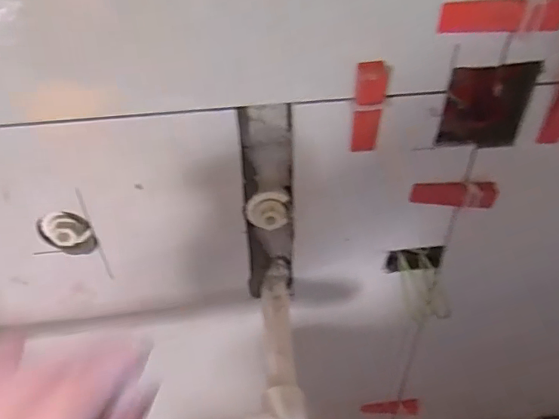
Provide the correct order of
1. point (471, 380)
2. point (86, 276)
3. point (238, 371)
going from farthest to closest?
point (471, 380) → point (238, 371) → point (86, 276)

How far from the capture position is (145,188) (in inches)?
14.92

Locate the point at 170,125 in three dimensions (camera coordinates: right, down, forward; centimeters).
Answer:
(-8.3, -6.4, 34.8)

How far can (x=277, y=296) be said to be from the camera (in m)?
0.45

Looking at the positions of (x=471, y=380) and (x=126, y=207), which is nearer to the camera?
(x=126, y=207)

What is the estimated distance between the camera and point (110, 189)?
376 millimetres

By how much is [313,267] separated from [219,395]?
23.0 cm

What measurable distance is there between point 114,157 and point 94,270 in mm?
128

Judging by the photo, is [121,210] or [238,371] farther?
[238,371]

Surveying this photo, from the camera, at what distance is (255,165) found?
1.293 ft

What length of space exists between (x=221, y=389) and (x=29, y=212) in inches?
12.59

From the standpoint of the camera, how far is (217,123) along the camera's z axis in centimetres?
34.9

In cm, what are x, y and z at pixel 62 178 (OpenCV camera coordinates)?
(-17.4, -2.4, 36.7)

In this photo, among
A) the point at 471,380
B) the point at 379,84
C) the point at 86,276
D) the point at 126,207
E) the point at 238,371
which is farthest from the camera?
the point at 471,380

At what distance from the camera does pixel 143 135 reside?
35.1 centimetres

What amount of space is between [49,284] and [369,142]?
1.053 ft

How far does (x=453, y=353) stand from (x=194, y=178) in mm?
659

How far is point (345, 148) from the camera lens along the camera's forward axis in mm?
375

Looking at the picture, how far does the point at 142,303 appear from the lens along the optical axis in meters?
0.47

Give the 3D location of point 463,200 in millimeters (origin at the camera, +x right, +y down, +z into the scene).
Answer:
(161, -8, 409)

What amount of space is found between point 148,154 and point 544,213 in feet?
3.75

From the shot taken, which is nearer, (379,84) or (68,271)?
(379,84)

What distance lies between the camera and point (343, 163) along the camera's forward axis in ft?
1.26
